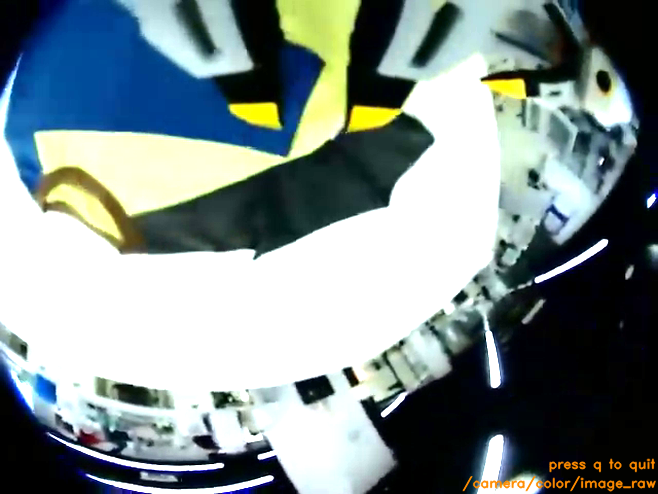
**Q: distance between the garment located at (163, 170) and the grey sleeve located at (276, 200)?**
10.6 cm

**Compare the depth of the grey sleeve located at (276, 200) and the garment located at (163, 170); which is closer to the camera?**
the garment

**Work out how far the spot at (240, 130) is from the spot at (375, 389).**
578.6 cm

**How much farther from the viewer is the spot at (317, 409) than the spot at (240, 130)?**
164.2 cm

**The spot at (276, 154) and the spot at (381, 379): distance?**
578.1 cm

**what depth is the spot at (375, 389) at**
403.8 cm

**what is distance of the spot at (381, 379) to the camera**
421.6 cm

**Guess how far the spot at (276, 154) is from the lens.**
16.6 cm

